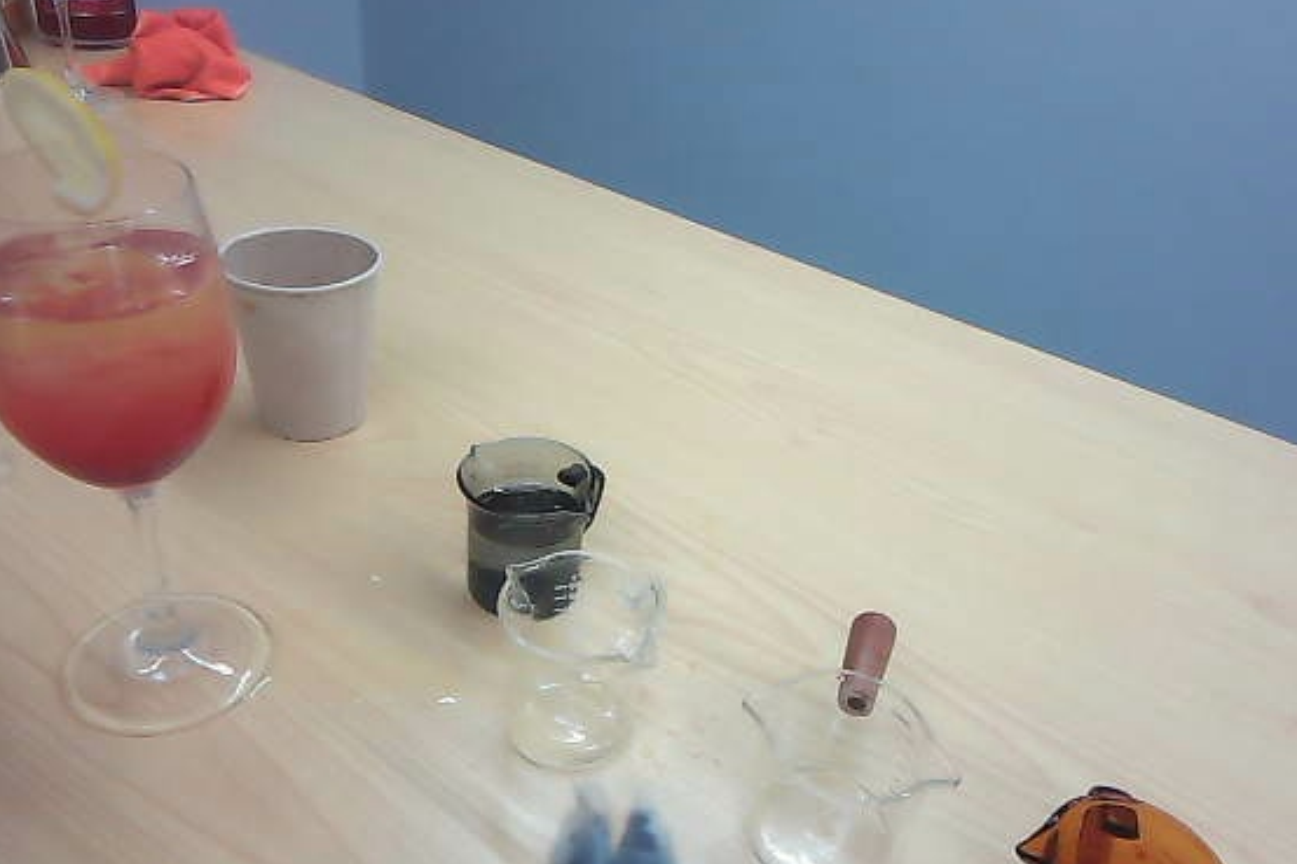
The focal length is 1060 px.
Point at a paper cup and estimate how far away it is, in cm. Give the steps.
Pixel: (303, 326)
Endpoints: (295, 226), (341, 434)
Apparent size = sqrt((341 - 295)**2 + (434 - 226)**2) = 213 px
True size ~ 11.2 cm
Depth = focal length * true size / apparent size = 1060 * 11.2 / 213 = 55.7 cm
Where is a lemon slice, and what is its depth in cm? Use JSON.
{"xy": [59, 136], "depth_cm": 33.5}
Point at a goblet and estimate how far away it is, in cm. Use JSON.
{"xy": [99, 366], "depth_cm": 31.8}
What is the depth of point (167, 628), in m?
0.43
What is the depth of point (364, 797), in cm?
38.8
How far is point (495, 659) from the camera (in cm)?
45.2
